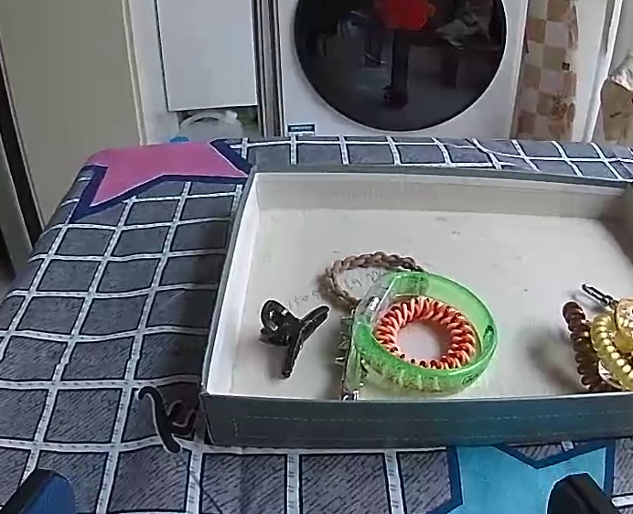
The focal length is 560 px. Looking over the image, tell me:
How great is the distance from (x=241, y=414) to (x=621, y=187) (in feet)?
1.10

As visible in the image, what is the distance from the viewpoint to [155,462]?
0.23m

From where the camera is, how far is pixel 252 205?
0.38m

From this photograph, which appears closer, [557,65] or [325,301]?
[325,301]

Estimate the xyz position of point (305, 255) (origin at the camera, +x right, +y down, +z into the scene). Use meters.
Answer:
(-0.007, -0.001, 0.358)

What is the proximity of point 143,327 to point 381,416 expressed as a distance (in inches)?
5.99

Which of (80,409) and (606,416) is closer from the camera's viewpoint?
(606,416)

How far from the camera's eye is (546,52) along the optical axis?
1317mm

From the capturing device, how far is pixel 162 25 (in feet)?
3.94

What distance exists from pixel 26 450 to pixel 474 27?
1278 mm

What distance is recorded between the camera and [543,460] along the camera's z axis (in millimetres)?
231

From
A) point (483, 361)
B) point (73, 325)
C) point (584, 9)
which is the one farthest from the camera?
point (584, 9)

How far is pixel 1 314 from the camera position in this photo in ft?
1.04

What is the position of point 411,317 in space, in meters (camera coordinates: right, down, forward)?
(0.050, 0.032, 0.297)

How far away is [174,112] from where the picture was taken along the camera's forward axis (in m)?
1.34

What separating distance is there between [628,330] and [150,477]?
0.25 meters

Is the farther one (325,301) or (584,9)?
(584,9)

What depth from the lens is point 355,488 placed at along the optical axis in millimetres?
224

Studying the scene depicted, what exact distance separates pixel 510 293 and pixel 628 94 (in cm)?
87.5

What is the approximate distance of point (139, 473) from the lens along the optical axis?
22.7 cm

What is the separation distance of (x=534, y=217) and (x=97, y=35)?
2.745 ft

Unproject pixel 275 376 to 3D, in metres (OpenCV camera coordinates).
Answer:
(-0.020, 0.059, 0.274)

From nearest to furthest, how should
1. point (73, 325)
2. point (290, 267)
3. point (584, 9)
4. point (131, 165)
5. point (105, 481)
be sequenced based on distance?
point (105, 481) < point (73, 325) < point (290, 267) < point (131, 165) < point (584, 9)
